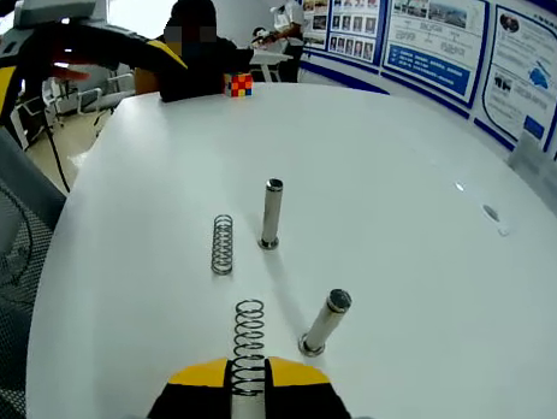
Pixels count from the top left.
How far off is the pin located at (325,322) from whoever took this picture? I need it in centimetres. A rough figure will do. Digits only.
11

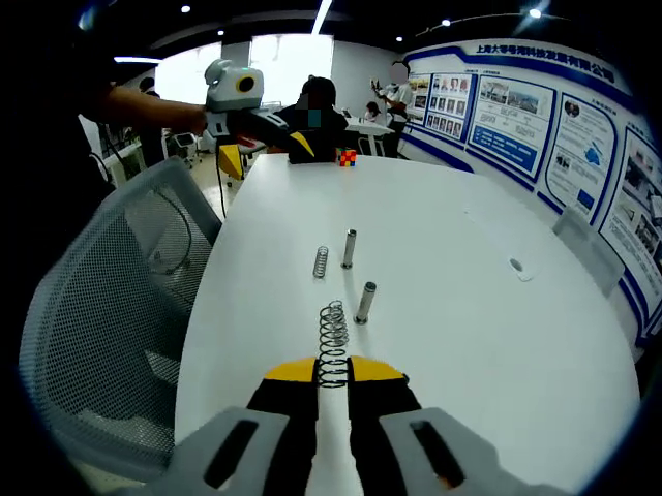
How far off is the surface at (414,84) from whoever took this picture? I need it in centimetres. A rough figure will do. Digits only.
303

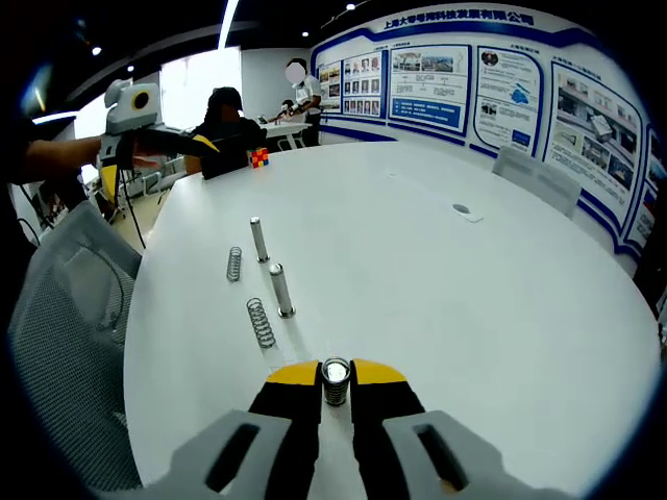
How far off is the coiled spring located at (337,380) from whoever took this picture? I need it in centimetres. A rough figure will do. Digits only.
10

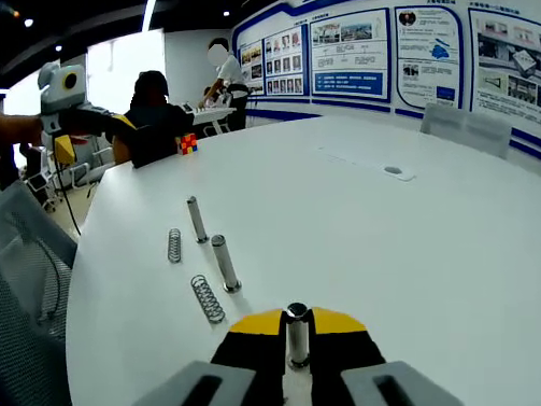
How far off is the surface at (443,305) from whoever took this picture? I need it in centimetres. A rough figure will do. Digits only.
14

